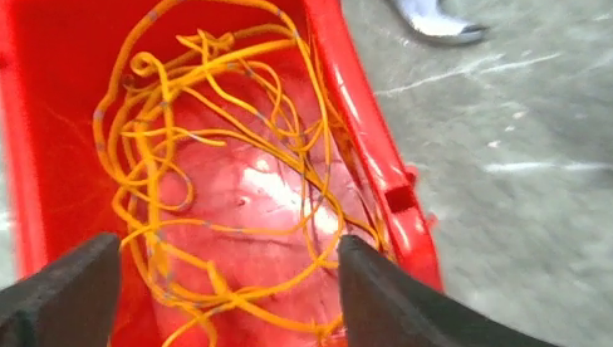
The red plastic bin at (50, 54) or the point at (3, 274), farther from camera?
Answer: point at (3, 274)
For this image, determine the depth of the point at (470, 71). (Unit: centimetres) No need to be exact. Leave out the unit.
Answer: 24
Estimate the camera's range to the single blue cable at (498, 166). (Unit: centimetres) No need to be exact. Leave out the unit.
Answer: Not in view.
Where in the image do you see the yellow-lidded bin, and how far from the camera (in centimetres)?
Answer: No yellow-lidded bin in view.
